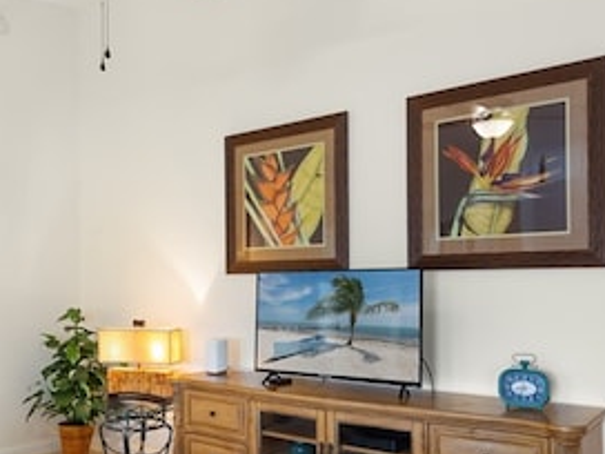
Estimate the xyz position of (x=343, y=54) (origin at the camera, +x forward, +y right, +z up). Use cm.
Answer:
(364, 19, 92)

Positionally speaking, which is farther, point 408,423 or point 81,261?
point 81,261

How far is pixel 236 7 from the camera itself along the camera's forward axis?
4.11 m

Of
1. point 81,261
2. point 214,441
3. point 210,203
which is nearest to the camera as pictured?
point 214,441

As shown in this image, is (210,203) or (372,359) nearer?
(372,359)

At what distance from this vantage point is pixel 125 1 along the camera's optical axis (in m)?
4.71

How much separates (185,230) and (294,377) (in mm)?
1350

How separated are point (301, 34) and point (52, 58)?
2.21 metres

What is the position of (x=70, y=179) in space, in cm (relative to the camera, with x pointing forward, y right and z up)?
(491, -186, 38)

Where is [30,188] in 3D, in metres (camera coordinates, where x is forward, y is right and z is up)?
(4.65, -2.08, 0.30)

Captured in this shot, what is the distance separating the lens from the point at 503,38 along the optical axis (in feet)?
10.4

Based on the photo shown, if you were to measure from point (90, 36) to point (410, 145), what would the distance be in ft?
9.64

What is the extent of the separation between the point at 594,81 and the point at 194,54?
243 centimetres

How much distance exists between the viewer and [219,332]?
13.2 feet

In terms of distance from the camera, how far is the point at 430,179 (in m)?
3.29

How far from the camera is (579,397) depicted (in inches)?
112

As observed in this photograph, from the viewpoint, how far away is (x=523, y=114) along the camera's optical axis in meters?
3.06

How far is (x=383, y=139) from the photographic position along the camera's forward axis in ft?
11.4

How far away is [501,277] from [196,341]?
198 centimetres

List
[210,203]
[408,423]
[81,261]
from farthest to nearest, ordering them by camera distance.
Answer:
[81,261] → [210,203] → [408,423]

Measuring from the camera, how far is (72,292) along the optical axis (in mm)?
4857

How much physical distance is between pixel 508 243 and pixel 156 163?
8.10 feet

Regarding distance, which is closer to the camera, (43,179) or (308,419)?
(308,419)
